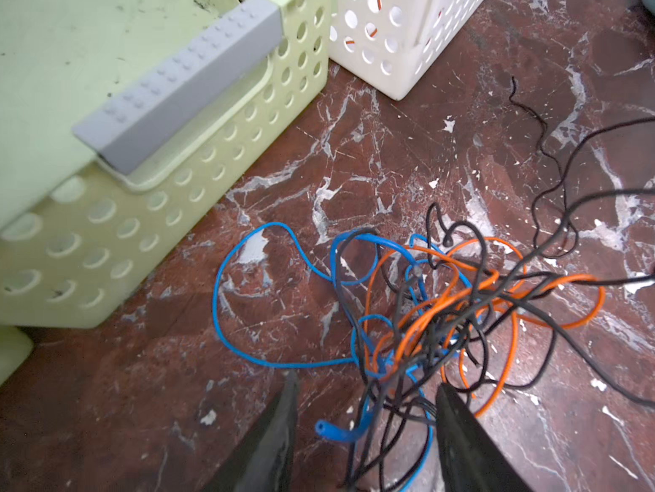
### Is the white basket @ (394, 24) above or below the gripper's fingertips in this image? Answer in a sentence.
In the image, the white basket @ (394, 24) is above the gripper's fingertips.

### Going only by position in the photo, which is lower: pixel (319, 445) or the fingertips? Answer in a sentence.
In the photo, pixel (319, 445) appears lower than the fingertips.

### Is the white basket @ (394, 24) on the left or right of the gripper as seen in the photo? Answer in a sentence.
From the hand's current position, the white basket @ (394, 24) is to the right.

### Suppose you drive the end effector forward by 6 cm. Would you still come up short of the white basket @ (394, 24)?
Yes.

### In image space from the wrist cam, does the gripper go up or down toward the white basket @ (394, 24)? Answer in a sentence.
As shown by the wrist cam, the gripper reaches the white basket @ (394, 24) in aim by moving up.

